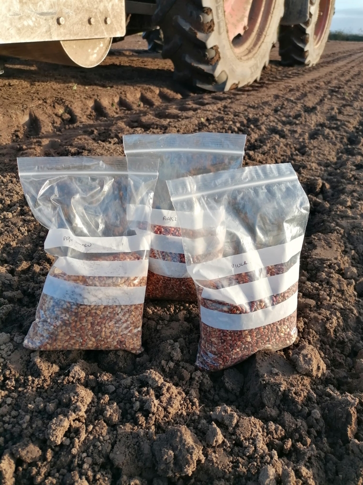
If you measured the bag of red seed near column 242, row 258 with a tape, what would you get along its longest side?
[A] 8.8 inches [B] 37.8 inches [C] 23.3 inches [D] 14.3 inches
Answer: [A]
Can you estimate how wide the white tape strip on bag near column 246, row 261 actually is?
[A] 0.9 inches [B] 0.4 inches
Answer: [A]
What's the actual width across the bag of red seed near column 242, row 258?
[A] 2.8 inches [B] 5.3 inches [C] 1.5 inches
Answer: [B]
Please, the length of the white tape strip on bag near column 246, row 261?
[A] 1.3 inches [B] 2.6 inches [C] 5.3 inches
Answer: [C]
